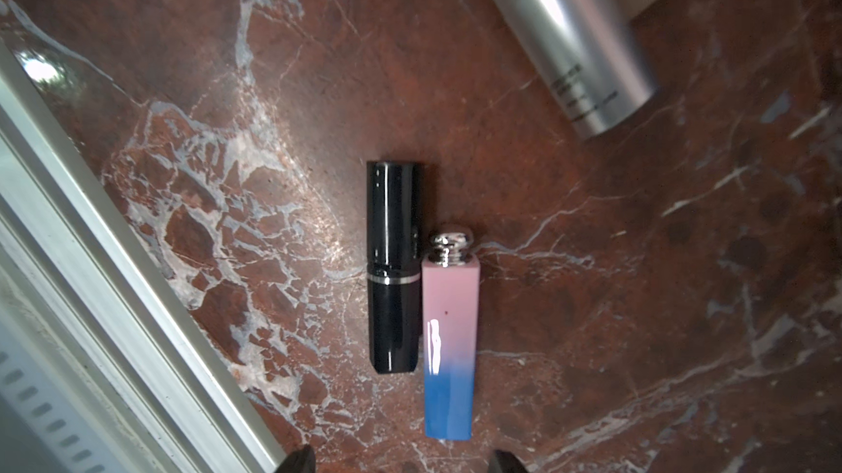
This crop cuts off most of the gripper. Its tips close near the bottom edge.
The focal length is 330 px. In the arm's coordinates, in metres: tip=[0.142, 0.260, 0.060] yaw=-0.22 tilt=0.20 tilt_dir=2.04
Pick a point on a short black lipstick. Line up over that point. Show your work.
Short black lipstick: pixel (393, 267)
Where the gripper would land: (415, 359)
Error right in the picture ≈ -0.007 m
Error up in the picture ≈ 0.045 m
Picture right, in the arm's axes = (cos(yaw), sin(yaw)) = (cos(-0.22), sin(-0.22)) = (0.976, -0.218)
Picture up, in the arm's axes = (-sin(yaw), cos(yaw)) = (0.218, 0.976)
Move = error right × picture right + error up × picture up = -0.007 × (0.976, -0.218) + 0.045 × (0.218, 0.976) = (0.003, 0.045) m
Target = tip + move = (0.142, 0.260) + (0.003, 0.045) = (0.145, 0.305) m
Distance to move = √(0.003² + 0.045²) = 0.045 m
Lined up to begin with (within 0.02 m)? 0.045 ≥ 0.02, so no
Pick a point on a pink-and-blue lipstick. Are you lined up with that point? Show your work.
Pink-and-blue lipstick: pixel (450, 333)
Where the gripper would land: (415, 359)
Error right in the picture ≈ 0.014 m
Error up in the picture ≈ 0.023 m
Picture right, in the arm's axes = (cos(yaw), sin(yaw)) = (cos(-0.22), sin(-0.22)) = (0.976, -0.218)
Picture up, in the arm's axes = (-sin(yaw), cos(yaw)) = (0.218, 0.976)
Move = error right × picture right + error up × picture up = 0.014 × (0.976, -0.218) + 0.023 × (0.218, 0.976) = (0.019, 0.019) m
Target = tip + move = (0.142, 0.260) + (0.019, 0.019) = (0.161, 0.279) m
Distance to move = √(0.019² + 0.019²) = 0.027 m
Lined up (within 0.02 m)? 0.027 ≥ 0.02, so no
